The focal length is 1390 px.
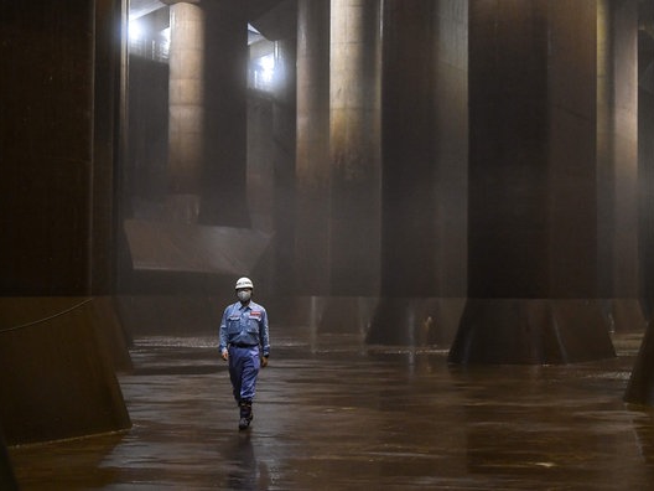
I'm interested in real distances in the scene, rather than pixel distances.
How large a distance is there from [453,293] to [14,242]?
2202cm

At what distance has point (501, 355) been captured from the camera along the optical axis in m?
24.9

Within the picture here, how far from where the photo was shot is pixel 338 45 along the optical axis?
41.2 metres

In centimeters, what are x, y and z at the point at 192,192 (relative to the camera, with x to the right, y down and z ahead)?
(-443, -174, 4576)

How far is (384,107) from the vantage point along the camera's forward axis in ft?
109

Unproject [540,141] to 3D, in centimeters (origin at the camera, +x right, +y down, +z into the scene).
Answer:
(388, -188, 2511)

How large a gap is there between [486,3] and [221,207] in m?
22.0

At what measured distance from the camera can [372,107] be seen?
40.6 meters

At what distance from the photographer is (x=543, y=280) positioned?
2507 centimetres

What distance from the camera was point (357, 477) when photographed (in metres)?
9.94

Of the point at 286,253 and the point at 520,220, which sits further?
the point at 286,253

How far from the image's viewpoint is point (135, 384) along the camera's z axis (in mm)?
19577

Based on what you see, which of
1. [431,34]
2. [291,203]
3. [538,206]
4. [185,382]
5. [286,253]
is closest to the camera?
[185,382]

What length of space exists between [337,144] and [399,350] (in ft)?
38.4

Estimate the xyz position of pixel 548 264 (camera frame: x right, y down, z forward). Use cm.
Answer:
(403, 35, 2519)

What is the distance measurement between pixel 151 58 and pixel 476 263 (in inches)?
1506

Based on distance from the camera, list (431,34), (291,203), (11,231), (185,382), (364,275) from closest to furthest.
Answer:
(11,231) → (185,382) → (431,34) → (364,275) → (291,203)

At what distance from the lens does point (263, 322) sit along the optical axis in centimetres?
1397

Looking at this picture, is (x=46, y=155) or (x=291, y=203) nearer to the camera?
(x=46, y=155)

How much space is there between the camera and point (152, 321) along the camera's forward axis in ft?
136

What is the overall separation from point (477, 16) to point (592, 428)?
13.4 meters

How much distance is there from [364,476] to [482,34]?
16.8 m

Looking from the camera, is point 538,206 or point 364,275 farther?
point 364,275
